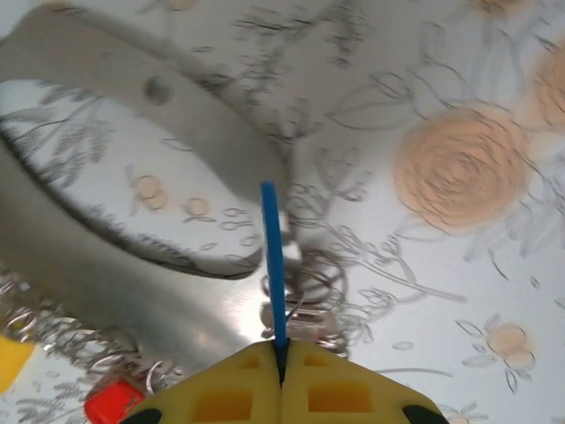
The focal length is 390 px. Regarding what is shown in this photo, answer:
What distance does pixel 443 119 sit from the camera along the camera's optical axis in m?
0.120

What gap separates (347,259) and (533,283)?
0.062 metres

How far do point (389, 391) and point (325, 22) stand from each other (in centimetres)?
10.1

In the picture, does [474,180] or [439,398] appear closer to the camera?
[474,180]

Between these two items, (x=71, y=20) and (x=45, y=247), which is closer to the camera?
(x=71, y=20)

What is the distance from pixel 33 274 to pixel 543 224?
0.641ft

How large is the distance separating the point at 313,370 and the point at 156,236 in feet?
0.314

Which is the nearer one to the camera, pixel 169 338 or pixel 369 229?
pixel 369 229

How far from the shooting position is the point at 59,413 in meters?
0.193

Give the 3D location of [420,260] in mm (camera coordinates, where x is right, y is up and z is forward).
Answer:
(48, -17, 136)

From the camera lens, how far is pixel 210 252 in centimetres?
14.8

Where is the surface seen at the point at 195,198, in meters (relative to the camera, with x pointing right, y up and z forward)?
(-0.032, 0.005, 0.142)

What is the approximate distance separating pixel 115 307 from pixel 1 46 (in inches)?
4.22

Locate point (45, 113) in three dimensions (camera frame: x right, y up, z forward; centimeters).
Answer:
(-8.8, 3.6, 14.1)

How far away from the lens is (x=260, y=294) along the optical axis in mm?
149

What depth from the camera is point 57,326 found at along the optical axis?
17.1 centimetres

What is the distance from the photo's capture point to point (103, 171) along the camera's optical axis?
14.5 cm

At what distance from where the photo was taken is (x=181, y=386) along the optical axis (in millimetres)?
69

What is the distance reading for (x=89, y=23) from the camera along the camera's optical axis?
12.8 centimetres

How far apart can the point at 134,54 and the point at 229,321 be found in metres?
0.104

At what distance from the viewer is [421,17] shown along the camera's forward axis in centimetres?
11.2
